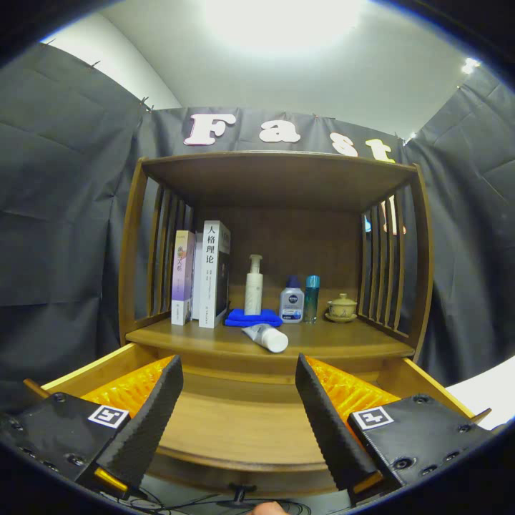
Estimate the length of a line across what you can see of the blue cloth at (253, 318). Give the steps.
Actual size ~ 12.6 cm
Opposite edges: (227, 318), (280, 318)
Size in pixels = 280 - 227 = 53 px
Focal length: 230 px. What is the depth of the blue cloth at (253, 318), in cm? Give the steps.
Distance from the camera = focal length * actual size / size in pixels = 230 * 12.6 / 53 = 54.7 cm
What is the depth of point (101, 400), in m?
0.075
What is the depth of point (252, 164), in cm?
41.9
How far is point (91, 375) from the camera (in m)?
0.251
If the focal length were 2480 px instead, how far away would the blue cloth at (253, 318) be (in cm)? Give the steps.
Distance from the camera = focal length * actual size / size in pixels = 2480 * 12.6 / 53 = 589.6 cm
